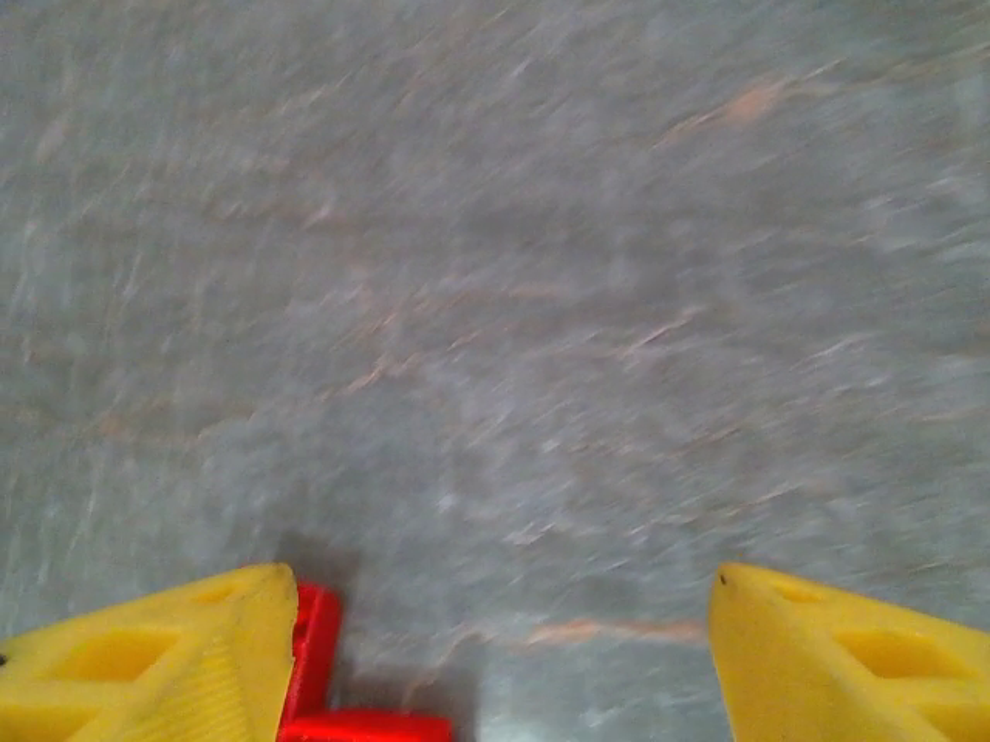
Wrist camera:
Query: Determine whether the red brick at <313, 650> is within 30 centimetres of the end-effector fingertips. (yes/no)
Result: yes
